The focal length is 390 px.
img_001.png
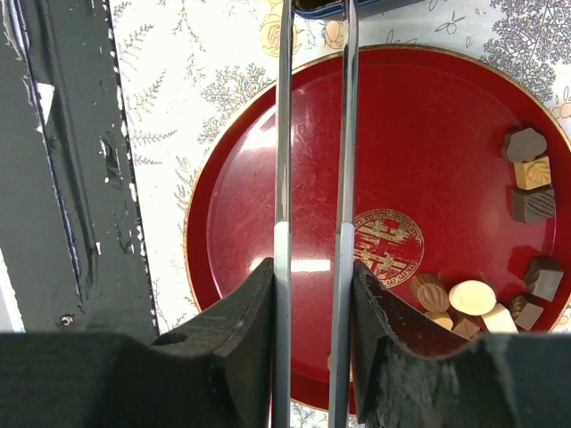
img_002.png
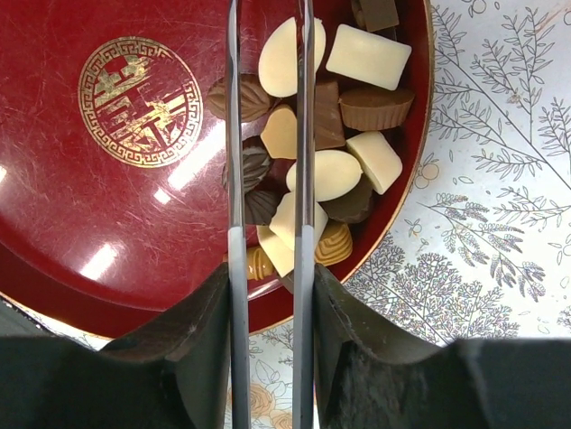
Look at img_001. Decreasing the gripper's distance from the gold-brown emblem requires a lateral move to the right.
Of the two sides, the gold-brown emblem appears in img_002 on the left.
